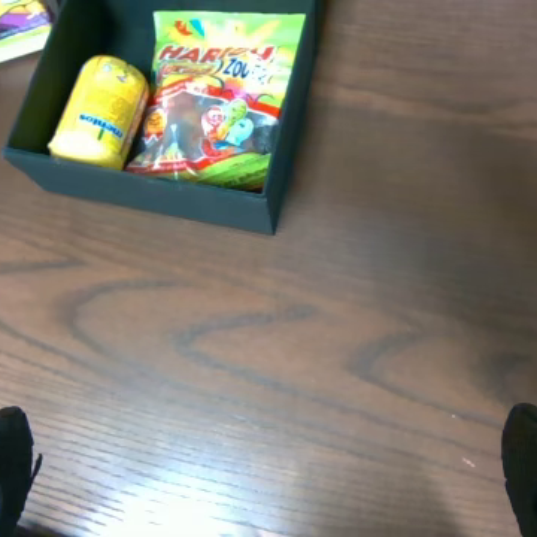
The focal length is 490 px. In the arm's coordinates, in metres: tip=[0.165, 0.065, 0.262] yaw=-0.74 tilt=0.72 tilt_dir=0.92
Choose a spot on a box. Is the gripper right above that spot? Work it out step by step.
Box: pixel (103, 27)
Spot straight below the gripper: (290, 419)
Offset right in the image ≈ -0.162 m
Offset up in the image ≈ 0.337 m
Image right, in the arm's axes = (cos(yaw), sin(yaw)) = (cos(-0.74), sin(-0.74)) = (0.738, -0.674)
Image up, in the arm's axes = (-sin(yaw), cos(yaw)) = (0.674, 0.738)
Move = offset right · image right + offset up · image up = -0.162 · (0.738, -0.674) + 0.337 · (0.674, 0.738) = (0.108, 0.358) m
New position = tip + move = (0.165, 0.065) + (0.108, 0.358) = (0.273, 0.423) m
Distance to move = √(0.108² + 0.358²) = 0.374 m
Lined up (within 0.02 m)? 0.374 ≥ 0.02, so no
